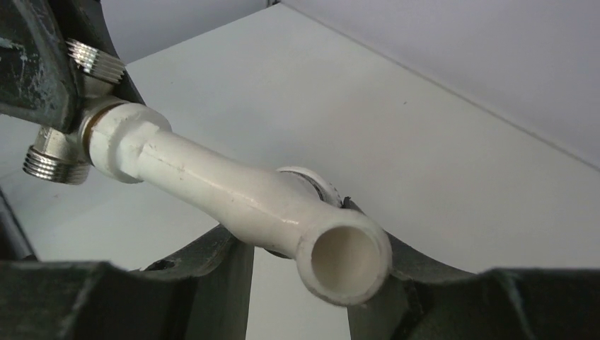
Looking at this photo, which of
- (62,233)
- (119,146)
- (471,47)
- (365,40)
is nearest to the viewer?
(119,146)

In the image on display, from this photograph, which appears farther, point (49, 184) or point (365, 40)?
point (365, 40)

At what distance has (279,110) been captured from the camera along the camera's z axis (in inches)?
22.14

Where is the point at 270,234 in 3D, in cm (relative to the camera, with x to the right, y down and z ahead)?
(-0.8, 1.7, 7.9)

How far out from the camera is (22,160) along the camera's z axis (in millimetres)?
463

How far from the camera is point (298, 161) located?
1.612 ft

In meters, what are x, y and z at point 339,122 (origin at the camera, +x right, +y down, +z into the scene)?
(0.067, -0.085, 0.552)

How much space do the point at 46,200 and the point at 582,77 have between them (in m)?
0.83

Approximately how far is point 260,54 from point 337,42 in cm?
19.0

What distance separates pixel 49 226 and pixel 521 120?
79.4 centimetres

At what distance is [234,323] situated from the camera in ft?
0.31

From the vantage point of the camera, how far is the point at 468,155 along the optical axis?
0.52 metres

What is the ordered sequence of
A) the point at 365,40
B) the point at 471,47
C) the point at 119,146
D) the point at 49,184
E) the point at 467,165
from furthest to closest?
1. the point at 365,40
2. the point at 471,47
3. the point at 467,165
4. the point at 49,184
5. the point at 119,146

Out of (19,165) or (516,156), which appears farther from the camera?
(516,156)

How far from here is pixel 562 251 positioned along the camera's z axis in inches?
16.50

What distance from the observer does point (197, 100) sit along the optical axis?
0.57 meters

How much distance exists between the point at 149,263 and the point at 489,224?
0.47 m

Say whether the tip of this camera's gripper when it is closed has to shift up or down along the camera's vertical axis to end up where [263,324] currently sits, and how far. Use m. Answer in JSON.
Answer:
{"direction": "down", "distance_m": 0.157}

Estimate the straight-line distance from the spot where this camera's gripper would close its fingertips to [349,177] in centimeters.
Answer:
33.6

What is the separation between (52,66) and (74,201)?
0.41 meters

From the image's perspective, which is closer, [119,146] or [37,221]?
[119,146]

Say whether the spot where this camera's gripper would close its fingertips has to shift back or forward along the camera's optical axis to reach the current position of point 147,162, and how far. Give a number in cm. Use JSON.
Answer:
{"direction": "back", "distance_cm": 5.7}

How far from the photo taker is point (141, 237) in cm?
39.7

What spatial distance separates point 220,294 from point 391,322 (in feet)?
0.14

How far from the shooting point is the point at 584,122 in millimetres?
513

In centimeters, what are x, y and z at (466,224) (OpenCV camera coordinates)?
(23.6, 7.8, 43.6)

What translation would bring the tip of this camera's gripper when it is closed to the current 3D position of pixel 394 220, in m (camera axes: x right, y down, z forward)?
(0.132, 0.055, 0.284)
